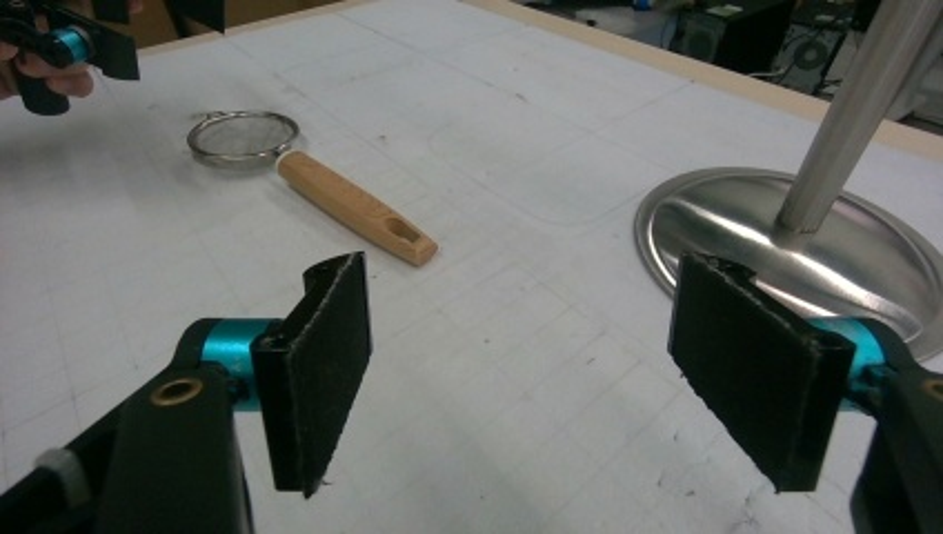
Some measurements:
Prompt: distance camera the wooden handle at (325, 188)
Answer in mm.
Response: 270

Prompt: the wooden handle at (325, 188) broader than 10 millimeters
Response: Yes.

